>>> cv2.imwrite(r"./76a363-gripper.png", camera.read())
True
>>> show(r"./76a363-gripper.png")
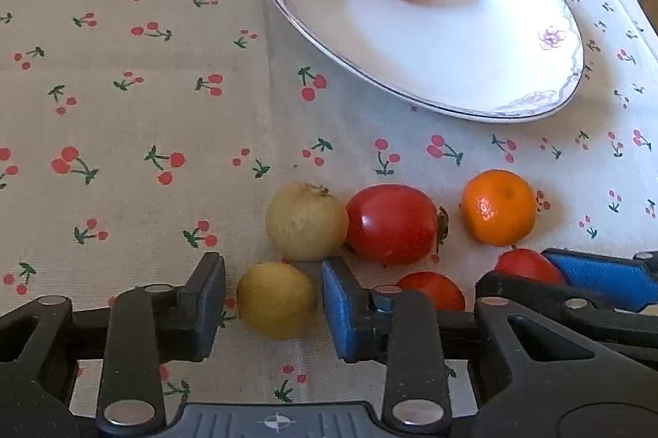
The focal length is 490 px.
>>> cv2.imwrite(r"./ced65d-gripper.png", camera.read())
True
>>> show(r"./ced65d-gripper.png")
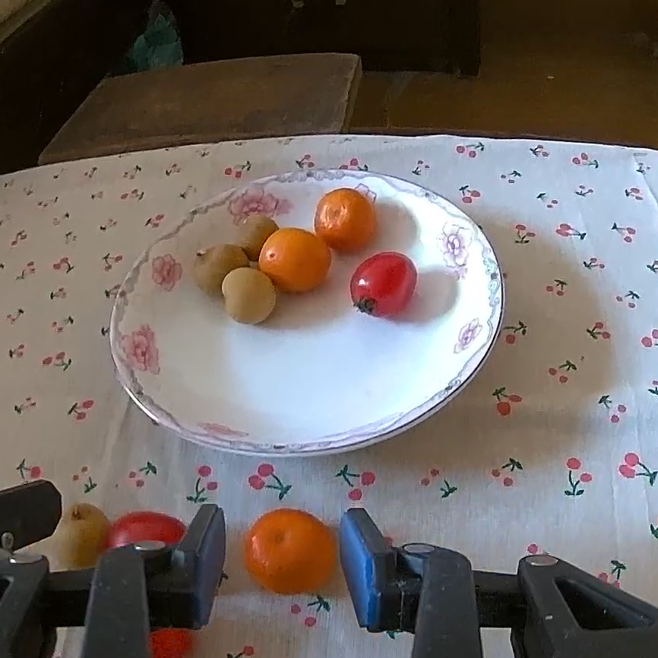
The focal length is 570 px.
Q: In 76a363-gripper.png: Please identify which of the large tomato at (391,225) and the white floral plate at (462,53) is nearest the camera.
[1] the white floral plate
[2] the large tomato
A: 2
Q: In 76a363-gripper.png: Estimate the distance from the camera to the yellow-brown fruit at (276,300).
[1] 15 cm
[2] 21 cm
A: 1
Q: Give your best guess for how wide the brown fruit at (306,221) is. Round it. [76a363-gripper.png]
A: 3 cm
